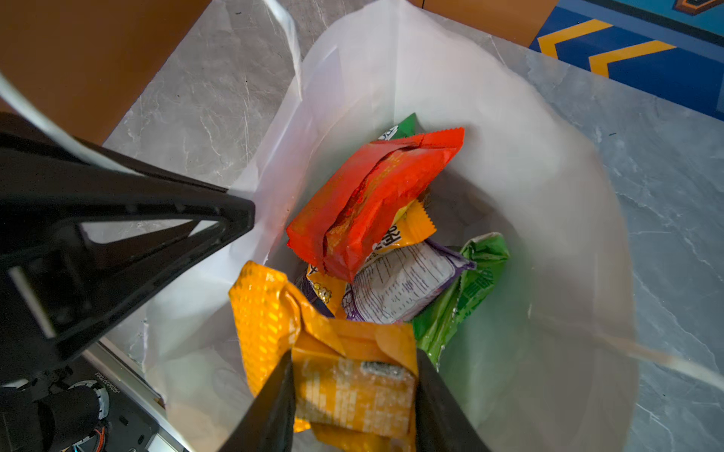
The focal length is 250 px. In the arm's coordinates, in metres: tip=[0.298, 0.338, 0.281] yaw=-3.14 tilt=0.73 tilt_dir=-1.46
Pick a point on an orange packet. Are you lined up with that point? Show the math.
Orange packet: at (270, 313)
Where the gripper would land if lowered vertically: (350, 363)
Offset right in the picture ≈ -0.028 m
Offset up in the picture ≈ 0.018 m
Picture right, in the arm's axes = (cos(yaw), sin(yaw)) = (cos(-3.14), sin(-3.14)) = (-1.000, -0.002)
Picture up, in the arm's axes = (-sin(yaw), cos(yaw)) = (0.002, -1.000)
Move = offset right × picture right + offset up × picture up = -0.028 × (-1.000, -0.002) + 0.018 × (0.002, -1.000) = (0.028, -0.018) m
Target = tip + move = (0.298, 0.338) + (0.028, -0.018) = (0.326, 0.320) m
Length of the move = √(0.028² + (-0.018)²) = 0.033 m
Lined up (within 0.02 m)? 0.033 ≥ 0.02, so no
